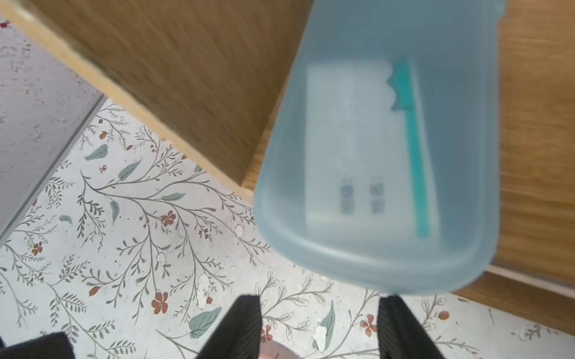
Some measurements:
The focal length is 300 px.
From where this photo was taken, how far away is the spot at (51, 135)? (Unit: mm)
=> around 500 millimeters
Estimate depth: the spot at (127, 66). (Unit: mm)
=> around 78 millimeters
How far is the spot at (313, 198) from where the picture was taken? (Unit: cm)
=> around 10 centimeters
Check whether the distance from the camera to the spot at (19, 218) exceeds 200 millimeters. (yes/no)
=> yes
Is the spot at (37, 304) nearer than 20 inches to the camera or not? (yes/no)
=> yes
